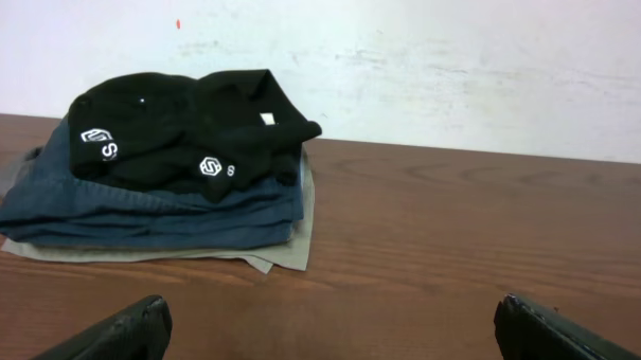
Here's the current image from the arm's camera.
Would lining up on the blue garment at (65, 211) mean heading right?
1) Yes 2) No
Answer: 2
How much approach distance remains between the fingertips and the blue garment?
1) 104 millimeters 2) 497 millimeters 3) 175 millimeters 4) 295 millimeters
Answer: 3
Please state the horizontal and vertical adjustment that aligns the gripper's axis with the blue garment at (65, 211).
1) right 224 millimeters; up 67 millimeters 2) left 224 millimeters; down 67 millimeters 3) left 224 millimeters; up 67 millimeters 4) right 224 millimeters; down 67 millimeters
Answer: 2
